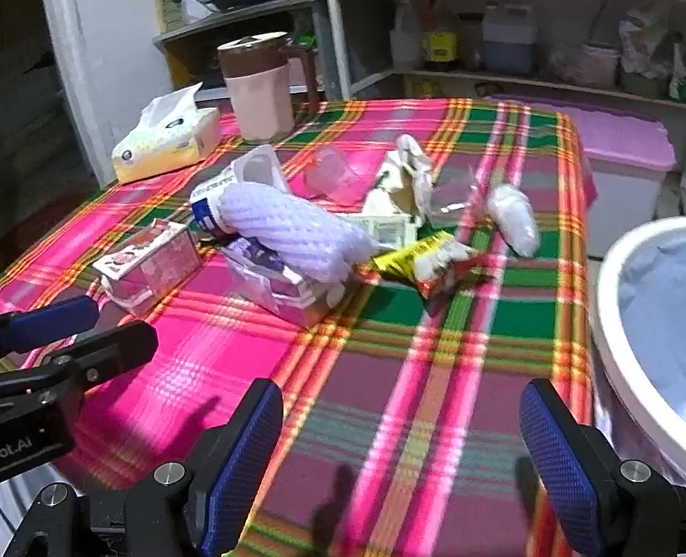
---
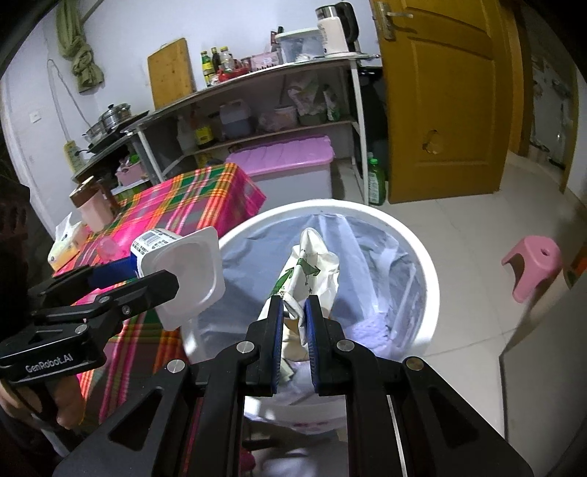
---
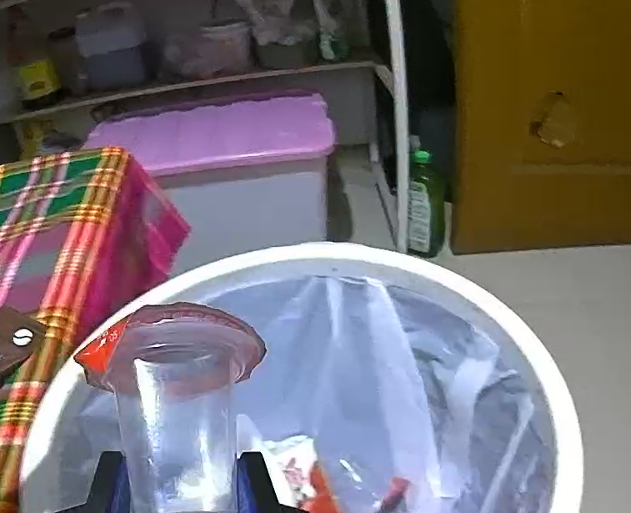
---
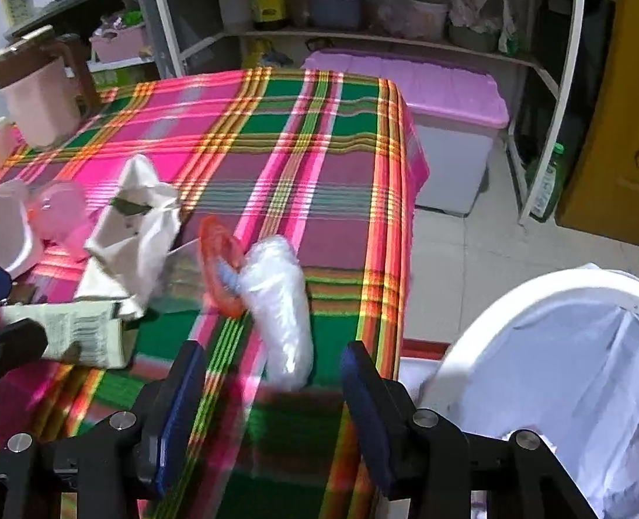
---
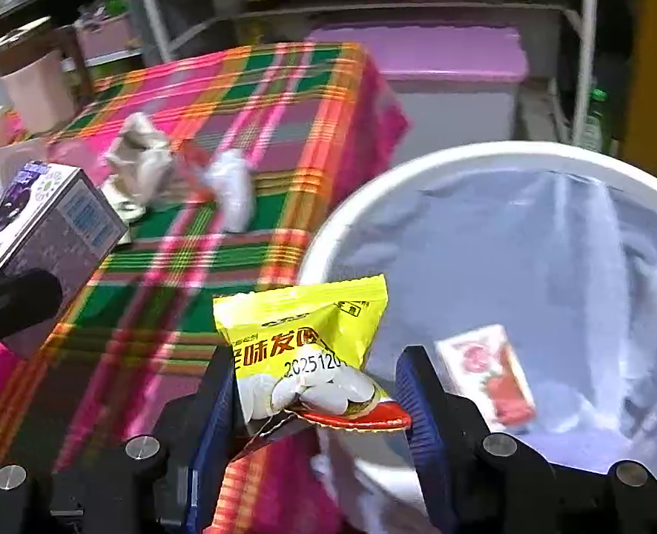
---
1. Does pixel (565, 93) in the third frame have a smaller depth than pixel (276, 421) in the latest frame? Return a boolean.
False
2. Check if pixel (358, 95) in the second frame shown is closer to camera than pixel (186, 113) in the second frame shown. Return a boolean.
True
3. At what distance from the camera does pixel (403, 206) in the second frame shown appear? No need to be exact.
103 cm.
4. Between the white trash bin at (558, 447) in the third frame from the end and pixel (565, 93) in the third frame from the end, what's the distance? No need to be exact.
99 cm.
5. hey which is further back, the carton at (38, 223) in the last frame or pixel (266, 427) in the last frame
The carton at (38, 223) in the last frame.
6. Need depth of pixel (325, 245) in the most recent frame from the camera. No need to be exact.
24 cm.
